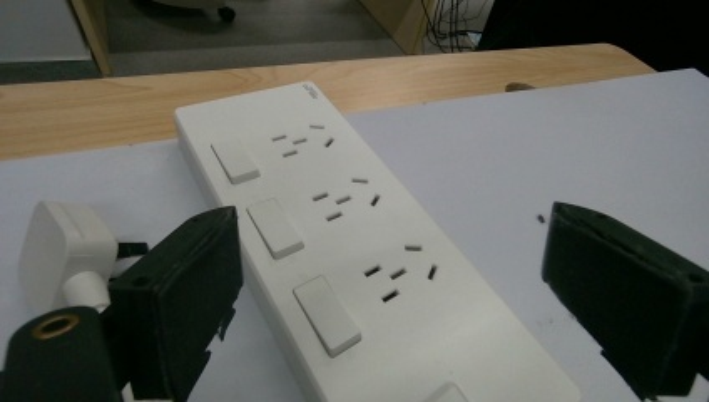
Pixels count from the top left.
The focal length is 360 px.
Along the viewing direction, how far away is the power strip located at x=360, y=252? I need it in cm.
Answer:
15.8 cm
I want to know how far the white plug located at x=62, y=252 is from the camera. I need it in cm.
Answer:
12.0 cm
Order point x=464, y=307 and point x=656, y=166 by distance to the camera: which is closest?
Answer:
Point x=464, y=307
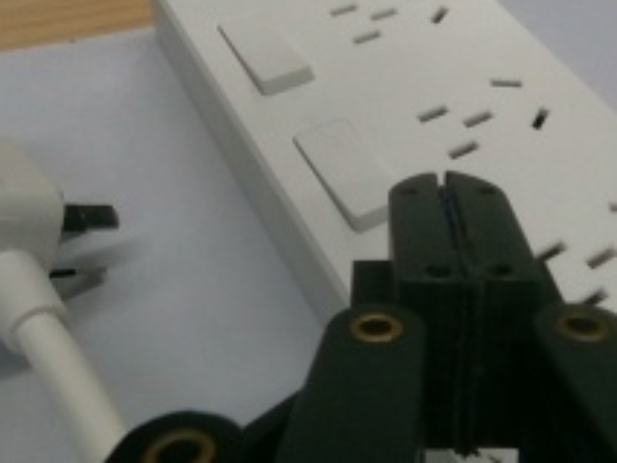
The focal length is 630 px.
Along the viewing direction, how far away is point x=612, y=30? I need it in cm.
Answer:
20.5 cm
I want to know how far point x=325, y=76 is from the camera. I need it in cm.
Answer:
15.6 cm
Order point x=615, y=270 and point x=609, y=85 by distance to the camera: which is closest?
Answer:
Point x=615, y=270
